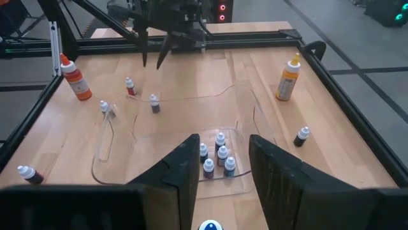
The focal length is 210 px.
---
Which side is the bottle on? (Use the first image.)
right

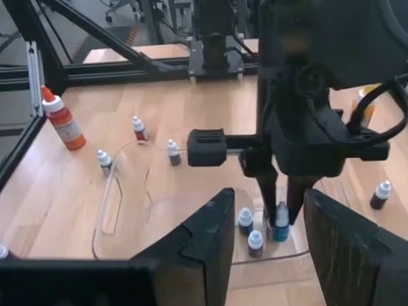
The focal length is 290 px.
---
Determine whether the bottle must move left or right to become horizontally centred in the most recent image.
right

